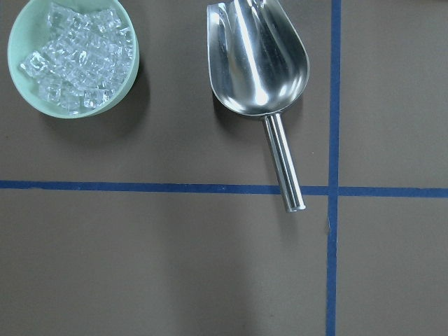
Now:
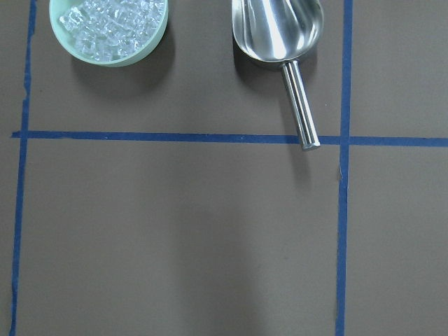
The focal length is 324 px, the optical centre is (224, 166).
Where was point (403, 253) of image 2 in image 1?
[395, 310]
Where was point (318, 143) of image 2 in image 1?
[302, 206]
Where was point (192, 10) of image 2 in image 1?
[167, 49]
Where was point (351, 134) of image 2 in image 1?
[339, 184]
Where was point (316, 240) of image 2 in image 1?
[304, 297]
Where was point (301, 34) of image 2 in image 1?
[284, 80]
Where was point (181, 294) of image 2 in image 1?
out of view
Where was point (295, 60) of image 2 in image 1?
[277, 113]
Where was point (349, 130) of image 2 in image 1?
[338, 180]
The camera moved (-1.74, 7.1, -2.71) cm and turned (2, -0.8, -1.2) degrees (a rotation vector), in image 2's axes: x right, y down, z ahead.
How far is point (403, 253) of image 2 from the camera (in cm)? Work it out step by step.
Match in image 1: (395, 310)
Lens distortion: small
Without the rotation = (395, 310) rotated by (-2, 0.8, 1.2) degrees = (400, 329)
Disparity in y = 329 − 253 = 76 px
Pixels from centre = 329 − 166 = 163 px
Depth = (focal length × move down − pixels from centre × move ahead) ÷ disparity = (324 × 7.1 − 163 × (-2.71)) ÷ 76 = (2300.4 − (-441.73)) ÷ 76 = 2742.13 ÷ 76 = 36.1 cm
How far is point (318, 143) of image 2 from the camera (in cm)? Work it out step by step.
Match in image 1: (302, 206)
Lens distortion: small
Without the rotation = (302, 206) rotated by (-2, 0.8, 1.2) degrees = (306, 219)
Disparity in y = 219 − 143 = 76 px
Pixels from centre = 219 − 166 = 53 px
Depth = (focal length × move down − pixels from centre × move ahead) ÷ disparity = (324 × 7.1 − 53 × (-2.71)) ÷ 76 = (2300.4 − (-143.63)) ÷ 76 = 2444.03 ÷ 76 = 32.2 cm
